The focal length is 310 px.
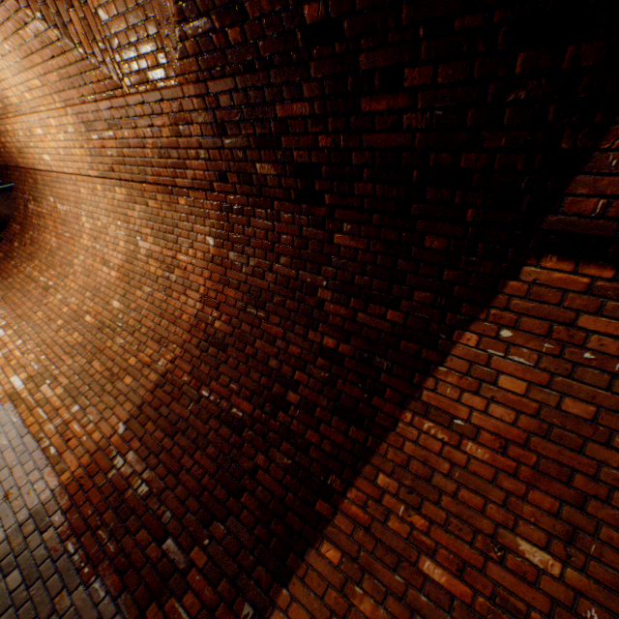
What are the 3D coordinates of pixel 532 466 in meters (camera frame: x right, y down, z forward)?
(1.28, 0.90, 1.78)

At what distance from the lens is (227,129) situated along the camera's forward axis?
2367mm

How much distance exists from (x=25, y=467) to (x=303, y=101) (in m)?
4.08

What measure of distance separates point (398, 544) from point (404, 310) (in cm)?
149

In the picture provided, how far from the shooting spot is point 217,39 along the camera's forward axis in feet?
6.78

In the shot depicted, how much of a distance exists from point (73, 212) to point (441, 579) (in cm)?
707

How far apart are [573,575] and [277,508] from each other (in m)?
1.75

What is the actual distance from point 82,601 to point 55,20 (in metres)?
4.76

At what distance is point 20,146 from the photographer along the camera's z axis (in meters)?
5.55

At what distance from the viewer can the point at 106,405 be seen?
3.40 m

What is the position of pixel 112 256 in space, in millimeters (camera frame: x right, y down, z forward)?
(-2993, -802, 4707)

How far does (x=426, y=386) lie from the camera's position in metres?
2.13

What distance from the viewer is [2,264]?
688cm

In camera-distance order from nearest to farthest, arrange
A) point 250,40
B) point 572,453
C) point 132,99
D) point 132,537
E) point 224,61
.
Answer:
point 572,453 → point 250,40 → point 224,61 → point 132,537 → point 132,99

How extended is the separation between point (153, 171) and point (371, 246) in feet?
8.63

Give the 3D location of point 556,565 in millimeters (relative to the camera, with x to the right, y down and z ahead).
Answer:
(1304, 1350, 1634)

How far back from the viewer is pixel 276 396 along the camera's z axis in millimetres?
2729

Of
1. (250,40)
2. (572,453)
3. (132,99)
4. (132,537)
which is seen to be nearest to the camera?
(572,453)

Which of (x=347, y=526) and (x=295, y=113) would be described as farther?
(x=347, y=526)

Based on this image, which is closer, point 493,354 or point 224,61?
point 493,354

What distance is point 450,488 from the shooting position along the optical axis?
6.38ft

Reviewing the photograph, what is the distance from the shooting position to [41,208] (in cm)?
652

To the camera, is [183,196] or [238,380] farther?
[183,196]
